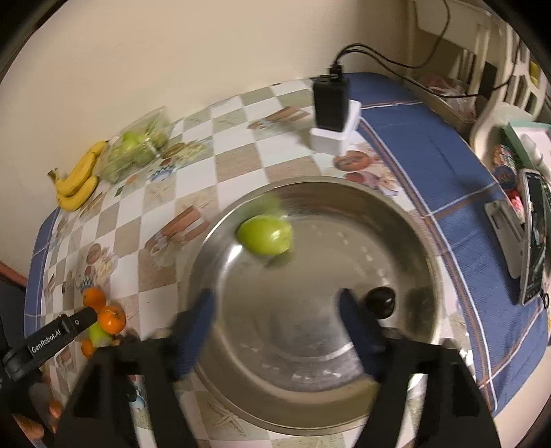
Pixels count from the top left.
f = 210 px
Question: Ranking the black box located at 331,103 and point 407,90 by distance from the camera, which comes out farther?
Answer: Point 407,90, I'd say.

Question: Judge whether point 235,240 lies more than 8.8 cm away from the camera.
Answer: yes

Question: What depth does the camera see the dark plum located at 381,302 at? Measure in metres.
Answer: Roughly 0.152 m.

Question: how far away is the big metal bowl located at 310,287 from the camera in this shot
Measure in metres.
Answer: About 0.192 m.

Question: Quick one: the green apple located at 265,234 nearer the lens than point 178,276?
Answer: yes

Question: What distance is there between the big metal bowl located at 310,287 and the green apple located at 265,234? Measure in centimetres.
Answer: Around 6.4 cm, point to point.

